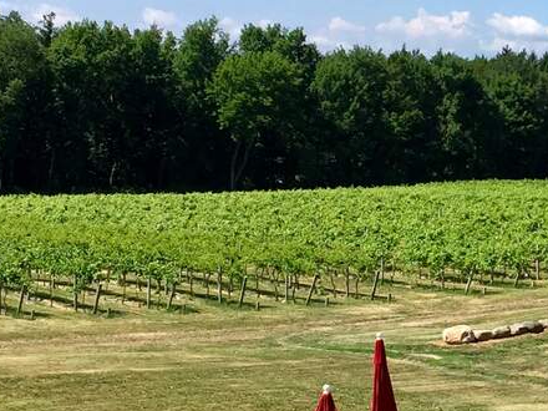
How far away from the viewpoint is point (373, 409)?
863 inches

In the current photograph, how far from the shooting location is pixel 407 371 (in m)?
36.5

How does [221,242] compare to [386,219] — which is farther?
[386,219]

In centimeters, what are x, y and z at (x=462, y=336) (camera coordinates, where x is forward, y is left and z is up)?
(4180, -606, -423)

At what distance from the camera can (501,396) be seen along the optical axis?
1287 inches

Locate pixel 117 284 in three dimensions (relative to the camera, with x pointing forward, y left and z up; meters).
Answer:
(55.62, 6.76, -3.42)

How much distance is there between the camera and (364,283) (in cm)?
5979

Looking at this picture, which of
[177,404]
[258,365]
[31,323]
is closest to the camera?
[177,404]

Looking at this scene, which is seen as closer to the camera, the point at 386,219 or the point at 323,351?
the point at 323,351

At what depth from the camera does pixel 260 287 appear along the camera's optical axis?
57873mm

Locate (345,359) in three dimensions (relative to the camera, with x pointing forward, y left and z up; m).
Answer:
(39.34, -2.18, -4.68)

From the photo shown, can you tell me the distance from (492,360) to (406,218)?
1627 inches

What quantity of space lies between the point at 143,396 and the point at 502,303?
2501 cm

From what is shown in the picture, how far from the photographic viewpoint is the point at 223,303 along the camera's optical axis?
52.7 meters

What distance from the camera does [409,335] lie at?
44.3 m

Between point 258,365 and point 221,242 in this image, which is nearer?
point 258,365

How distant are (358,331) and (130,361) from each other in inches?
445

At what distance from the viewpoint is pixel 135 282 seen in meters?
54.8

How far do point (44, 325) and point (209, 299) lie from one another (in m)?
9.45

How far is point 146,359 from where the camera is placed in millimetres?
38248

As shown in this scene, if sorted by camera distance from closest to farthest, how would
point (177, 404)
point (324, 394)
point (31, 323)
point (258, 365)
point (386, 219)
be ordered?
point (324, 394) < point (177, 404) < point (258, 365) < point (31, 323) < point (386, 219)

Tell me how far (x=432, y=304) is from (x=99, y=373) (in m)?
21.3

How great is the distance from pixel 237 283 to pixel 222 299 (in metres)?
3.60
